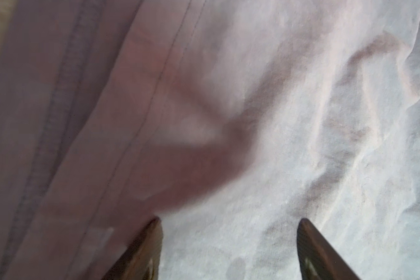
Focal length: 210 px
* **the cloth @ <289, 85> alignment move from the tool axis:** 4 cm to the right, 4 cm up
* **end effector approach offset of the cloth @ <289, 85>:** 5 cm
